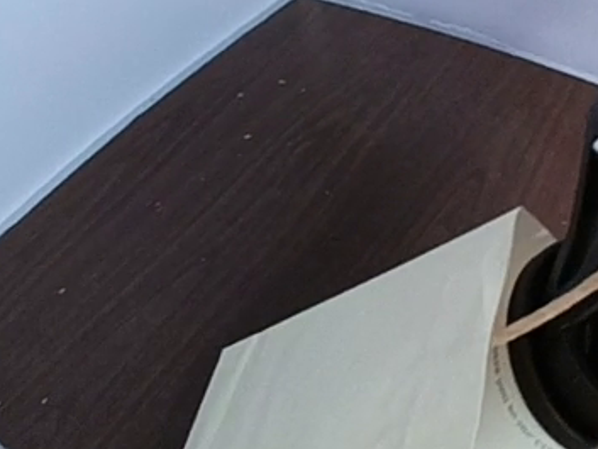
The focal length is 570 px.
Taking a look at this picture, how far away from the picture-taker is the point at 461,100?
68.0cm

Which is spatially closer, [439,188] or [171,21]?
[439,188]

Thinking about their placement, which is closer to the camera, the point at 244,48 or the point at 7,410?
the point at 7,410

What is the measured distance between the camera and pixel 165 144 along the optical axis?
686 mm

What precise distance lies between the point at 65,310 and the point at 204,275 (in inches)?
5.85

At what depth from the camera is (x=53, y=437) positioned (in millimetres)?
453

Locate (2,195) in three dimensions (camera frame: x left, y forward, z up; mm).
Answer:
(362, 633, 32)

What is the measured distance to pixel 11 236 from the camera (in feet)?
2.015

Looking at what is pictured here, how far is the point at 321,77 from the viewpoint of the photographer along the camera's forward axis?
29.07 inches

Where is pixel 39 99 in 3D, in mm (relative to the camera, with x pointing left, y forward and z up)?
(312, 626, 147)

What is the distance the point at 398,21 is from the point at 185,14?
31.9cm

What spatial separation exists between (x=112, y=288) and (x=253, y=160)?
0.217m

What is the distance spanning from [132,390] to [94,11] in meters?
0.449

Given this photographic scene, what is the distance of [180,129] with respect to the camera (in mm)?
701

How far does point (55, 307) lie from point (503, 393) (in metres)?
0.484

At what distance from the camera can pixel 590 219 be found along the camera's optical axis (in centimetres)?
17.0

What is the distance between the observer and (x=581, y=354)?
169 millimetres

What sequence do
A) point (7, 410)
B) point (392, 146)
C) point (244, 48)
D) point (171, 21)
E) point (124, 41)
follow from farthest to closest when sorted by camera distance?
point (244, 48)
point (171, 21)
point (124, 41)
point (392, 146)
point (7, 410)

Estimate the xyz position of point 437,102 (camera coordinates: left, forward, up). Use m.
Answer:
(-0.172, 0.682, 0.151)

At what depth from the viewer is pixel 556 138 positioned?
621 millimetres

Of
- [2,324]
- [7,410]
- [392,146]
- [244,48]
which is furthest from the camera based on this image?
[244,48]

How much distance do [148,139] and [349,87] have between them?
0.266 m

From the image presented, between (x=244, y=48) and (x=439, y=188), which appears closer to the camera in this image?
(x=439, y=188)
